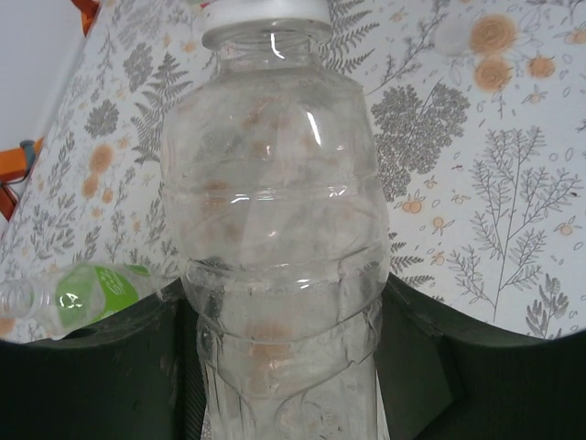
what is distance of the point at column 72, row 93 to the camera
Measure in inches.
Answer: 21.2 inches.
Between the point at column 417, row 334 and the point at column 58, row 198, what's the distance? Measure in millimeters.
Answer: 560 millimeters.
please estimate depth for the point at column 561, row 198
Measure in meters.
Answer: 0.292 meters.
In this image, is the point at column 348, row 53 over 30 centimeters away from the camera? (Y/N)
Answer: Y.
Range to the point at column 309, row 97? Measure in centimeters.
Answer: 7.8 centimeters.
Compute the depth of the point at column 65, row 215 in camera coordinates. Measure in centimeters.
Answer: 49.6 centimeters.
